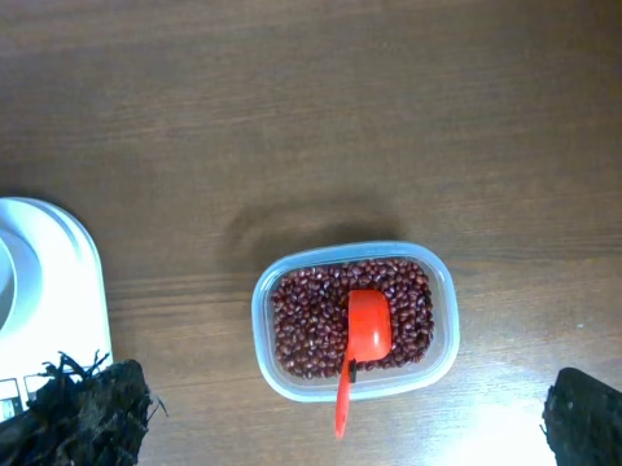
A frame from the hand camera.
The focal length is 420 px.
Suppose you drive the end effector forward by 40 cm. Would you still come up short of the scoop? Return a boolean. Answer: false
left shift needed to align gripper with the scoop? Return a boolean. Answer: false
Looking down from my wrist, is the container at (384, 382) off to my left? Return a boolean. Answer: false
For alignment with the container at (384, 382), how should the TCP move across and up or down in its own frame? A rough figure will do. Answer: 2 cm right and 17 cm down
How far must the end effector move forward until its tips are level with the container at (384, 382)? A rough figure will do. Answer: about 18 cm
